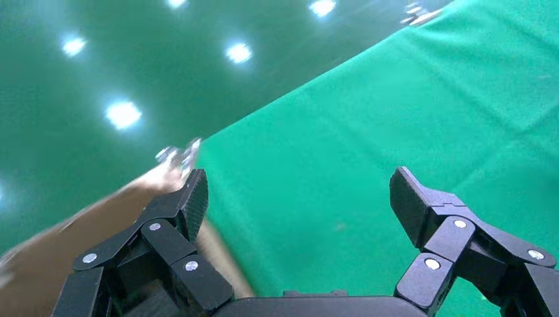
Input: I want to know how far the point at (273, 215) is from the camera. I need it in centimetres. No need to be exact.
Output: 44
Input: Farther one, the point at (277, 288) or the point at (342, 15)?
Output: point at (342, 15)
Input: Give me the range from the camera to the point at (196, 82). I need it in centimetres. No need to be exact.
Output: 55
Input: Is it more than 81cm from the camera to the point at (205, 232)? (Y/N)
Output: N.
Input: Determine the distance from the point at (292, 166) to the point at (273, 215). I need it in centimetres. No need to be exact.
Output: 9
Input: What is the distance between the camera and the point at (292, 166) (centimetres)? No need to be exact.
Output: 48
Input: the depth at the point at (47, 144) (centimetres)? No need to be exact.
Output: 48
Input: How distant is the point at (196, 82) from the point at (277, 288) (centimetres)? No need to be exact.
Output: 39
